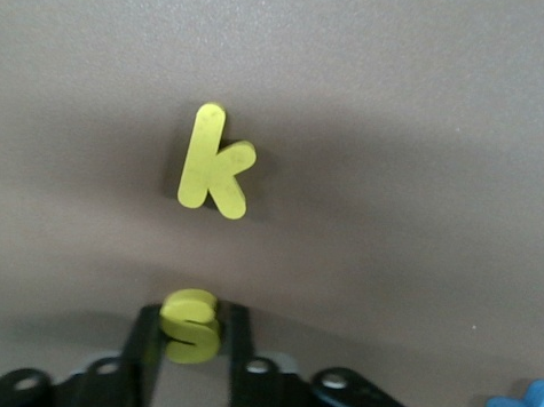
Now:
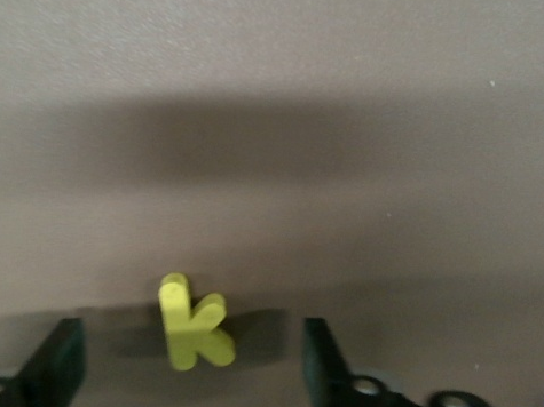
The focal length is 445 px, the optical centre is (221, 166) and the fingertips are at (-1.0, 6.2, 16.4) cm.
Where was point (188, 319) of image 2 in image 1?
[214, 154]
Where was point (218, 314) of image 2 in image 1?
[247, 160]
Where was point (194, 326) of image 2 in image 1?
[219, 162]
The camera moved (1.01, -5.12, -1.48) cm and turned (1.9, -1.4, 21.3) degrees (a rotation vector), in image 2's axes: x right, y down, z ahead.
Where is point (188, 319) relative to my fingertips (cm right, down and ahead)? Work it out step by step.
Same point in image 1: (214, 154)
Lens distortion: small
Corrected for the turn = (214, 154) rotated by (-1.9, 1.4, -21.3) degrees = (223, 170)
Parallax in y = 170 - 319 = -149 px
Pixels from centre = 170 - 166 = 4 px
Depth = (focal length * move down - pixels from centre * move ahead) / parallax = (445 * (-5.12) - 4 * (-1.48)) / (-149) = (-2278.4 - (-5.92)) / (-149) = -2272.48 / (-149) = 15.3 cm
Right of the camera = (x - centre x) * depth / focal length = (188 - 221) * 15.3 / 445 = -1.1 cm
Down from the camera = (y - centre y) * depth / focal length = (319 - 166) * 15.3 / 445 = 5.3 cm
From the fingertips = (right, down, depth) - fingertips = (-1.1, 5.3, 15.3) - (-1.0, 6.2, 16.4) = (-0.1, -0.9, -1.1) cm
If I closed now, would that point be between the fingertips? maybe
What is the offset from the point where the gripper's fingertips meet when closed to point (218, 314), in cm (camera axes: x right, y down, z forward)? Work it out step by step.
Same point in image 1: (247, 160)
Lens distortion: small
Corrected for the turn = (247, 160) rotated by (-1.9, 1.4, -21.3) degrees = (256, 163)
Parallax in y = 163 - 314 = -151 px
Pixels from centre = 163 - 166 = -3 px
Depth = (focal length * move down - pixels from centre * move ahead) / parallax = (445 * (-5.12) - (-3) * (-1.48)) / (-151) = (-2278.4 - 4.44) / (-151) = -2282.84 / (-151) = 15.1 cm
Right of the camera = (x - centre x) * depth / focal length = (218 - 221) * 15.1 / 445 = -0.1 cm
Down from the camera = (y - centre y) * depth / focal length = (314 - 166) * 15.1 / 445 = 5.0 cm
From the fingertips = (right, down, depth) - fingertips = (-0.1, 5.0, 15.1) - (-1.0, 6.2, 16.4) = (0.9, -1.2, -1.3) cm
If I closed now, would that point be between the fingertips? maybe
